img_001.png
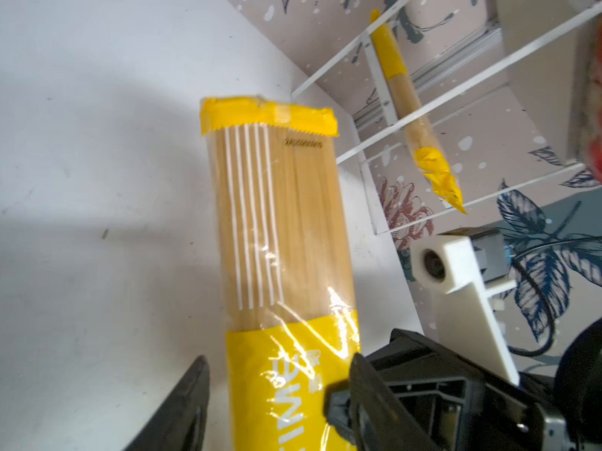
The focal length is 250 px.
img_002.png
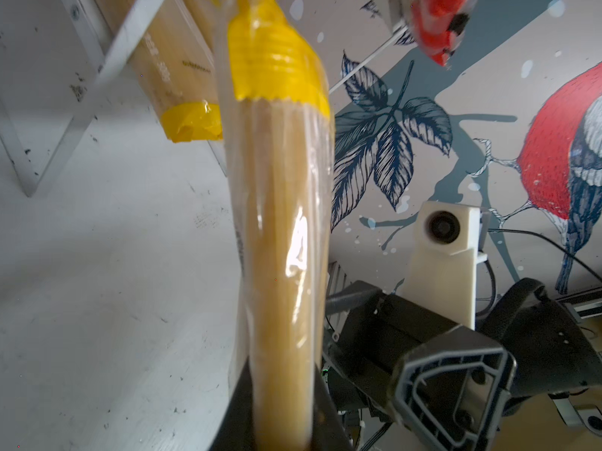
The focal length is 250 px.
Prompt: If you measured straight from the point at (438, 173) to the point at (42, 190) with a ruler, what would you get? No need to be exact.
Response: 25 in

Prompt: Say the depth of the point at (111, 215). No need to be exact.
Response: 10 in

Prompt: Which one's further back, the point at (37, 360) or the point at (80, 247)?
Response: the point at (80, 247)

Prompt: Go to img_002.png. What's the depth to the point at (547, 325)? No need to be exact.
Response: 8 in

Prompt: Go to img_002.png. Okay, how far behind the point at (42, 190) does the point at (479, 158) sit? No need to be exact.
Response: 12 in

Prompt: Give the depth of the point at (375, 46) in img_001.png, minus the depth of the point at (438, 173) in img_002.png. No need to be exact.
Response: -6 in

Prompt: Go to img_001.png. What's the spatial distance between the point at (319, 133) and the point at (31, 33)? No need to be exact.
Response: 9 in

